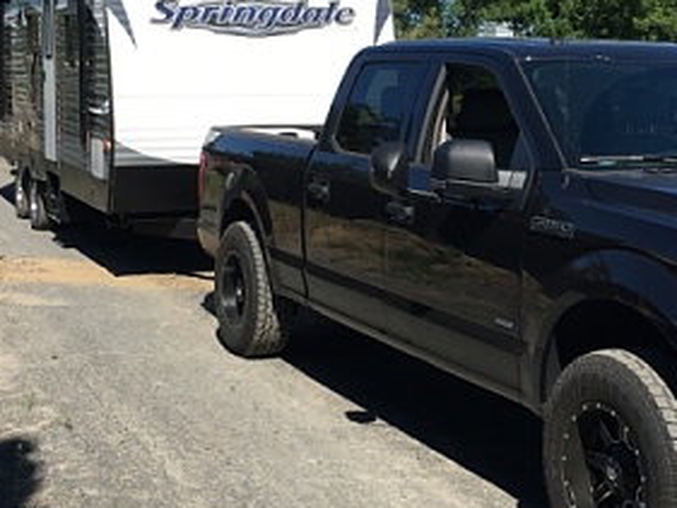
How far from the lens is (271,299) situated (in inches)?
288

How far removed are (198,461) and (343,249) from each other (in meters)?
1.32

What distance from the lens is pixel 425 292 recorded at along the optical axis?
17.7 feet

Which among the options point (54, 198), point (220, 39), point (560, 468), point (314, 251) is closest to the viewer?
point (560, 468)

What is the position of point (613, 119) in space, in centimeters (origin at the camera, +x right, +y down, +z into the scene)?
(116, -57, 489)

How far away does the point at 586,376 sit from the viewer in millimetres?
4178

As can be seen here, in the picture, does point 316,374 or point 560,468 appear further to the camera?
point 316,374

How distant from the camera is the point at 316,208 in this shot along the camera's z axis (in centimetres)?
650

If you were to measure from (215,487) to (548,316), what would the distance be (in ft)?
5.67

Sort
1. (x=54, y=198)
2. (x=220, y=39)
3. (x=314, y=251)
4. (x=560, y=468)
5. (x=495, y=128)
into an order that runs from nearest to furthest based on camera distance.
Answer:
(x=560, y=468) → (x=495, y=128) → (x=314, y=251) → (x=220, y=39) → (x=54, y=198)

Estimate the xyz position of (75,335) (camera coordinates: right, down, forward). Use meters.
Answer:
(-1.78, 0.55, 8.28)

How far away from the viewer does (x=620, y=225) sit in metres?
4.12

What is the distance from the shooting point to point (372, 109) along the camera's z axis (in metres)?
6.20

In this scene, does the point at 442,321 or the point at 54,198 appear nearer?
the point at 442,321

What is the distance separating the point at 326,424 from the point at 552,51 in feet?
7.49

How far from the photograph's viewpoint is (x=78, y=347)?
7922mm

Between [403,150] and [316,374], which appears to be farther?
[316,374]

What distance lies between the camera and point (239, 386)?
22.9ft

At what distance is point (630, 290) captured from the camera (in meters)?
4.00

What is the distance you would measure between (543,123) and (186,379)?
3165 millimetres

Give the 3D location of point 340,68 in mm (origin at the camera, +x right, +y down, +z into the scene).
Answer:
(23, -1640, 10389)

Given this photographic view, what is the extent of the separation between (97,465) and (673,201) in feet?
9.65

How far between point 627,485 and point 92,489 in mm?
2351
